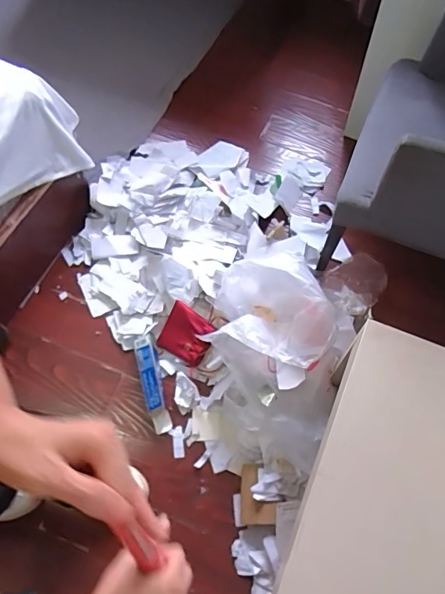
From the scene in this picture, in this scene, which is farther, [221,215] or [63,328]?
[221,215]

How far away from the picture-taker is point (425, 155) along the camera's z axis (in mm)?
824

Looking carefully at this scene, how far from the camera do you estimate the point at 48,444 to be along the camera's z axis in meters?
0.308

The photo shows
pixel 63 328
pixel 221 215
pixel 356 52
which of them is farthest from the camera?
pixel 356 52

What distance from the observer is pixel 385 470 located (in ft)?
2.859

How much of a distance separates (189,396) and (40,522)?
1.610ft

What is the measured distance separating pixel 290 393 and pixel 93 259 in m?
0.827

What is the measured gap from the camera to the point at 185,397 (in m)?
1.273

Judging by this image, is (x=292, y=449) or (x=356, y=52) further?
(x=356, y=52)

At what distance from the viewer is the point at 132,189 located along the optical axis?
1.602 metres

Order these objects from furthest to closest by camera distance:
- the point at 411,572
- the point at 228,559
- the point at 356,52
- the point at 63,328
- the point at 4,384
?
1. the point at 356,52
2. the point at 63,328
3. the point at 228,559
4. the point at 411,572
5. the point at 4,384

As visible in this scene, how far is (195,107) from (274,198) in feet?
2.264

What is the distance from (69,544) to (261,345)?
70.8 centimetres

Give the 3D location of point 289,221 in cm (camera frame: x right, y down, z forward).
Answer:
(24.4, -27.3, 155.8)

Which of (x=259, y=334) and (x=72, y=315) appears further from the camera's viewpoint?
(x=72, y=315)

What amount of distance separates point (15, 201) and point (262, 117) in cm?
111.1

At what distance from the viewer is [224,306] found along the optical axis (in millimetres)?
1232

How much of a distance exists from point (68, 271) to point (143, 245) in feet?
0.847

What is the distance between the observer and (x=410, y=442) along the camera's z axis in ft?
2.835

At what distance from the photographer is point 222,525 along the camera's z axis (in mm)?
1129

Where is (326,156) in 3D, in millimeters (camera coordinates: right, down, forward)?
(433, -579, 1772)

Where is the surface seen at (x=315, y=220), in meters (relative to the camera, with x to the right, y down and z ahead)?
(0.348, -0.284, 1.590)

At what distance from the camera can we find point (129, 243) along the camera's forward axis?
5.051 ft
